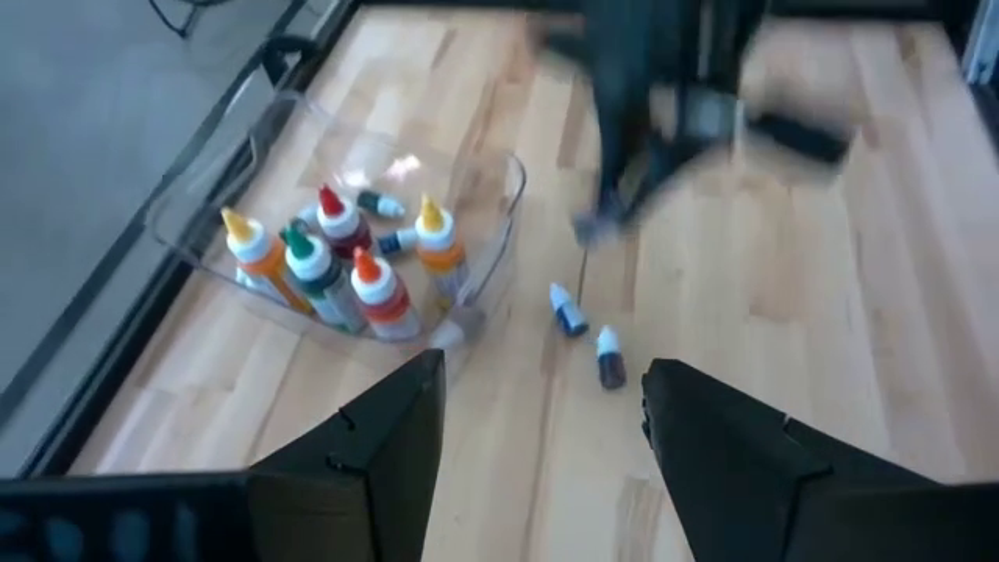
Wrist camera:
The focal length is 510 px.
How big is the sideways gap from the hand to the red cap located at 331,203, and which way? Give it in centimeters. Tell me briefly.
Close to 13.7 centimetres to the left.
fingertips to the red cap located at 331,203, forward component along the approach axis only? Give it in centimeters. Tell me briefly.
27.1 centimetres forward.
